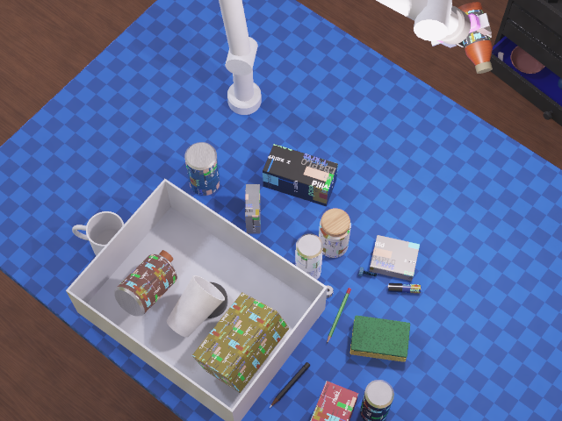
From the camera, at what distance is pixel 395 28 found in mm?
3151

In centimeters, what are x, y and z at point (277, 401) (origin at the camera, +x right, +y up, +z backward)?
(-0.6, -36.9, -188.9)

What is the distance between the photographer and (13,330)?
8.870 feet

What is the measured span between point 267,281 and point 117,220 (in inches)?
13.08

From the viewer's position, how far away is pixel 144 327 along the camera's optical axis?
6.430 ft

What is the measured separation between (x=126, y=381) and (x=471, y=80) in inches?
55.20

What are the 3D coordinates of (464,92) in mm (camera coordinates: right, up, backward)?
(572, 367, -3043)

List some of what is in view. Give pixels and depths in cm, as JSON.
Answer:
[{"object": "can", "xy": [202, 168], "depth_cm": 198.6}, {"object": "pencil", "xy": [291, 383], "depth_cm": 190.1}]

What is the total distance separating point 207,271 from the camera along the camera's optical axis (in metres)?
2.013

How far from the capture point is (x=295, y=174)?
203.2 cm

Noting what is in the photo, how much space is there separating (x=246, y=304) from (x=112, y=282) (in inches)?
12.05

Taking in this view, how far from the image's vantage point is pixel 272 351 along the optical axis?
193.7 cm

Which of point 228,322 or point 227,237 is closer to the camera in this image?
point 228,322

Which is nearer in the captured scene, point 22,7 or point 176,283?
point 176,283

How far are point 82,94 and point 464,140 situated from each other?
860 mm

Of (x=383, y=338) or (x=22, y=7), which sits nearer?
(x=383, y=338)

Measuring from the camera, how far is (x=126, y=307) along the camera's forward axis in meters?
1.887

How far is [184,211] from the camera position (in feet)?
6.716
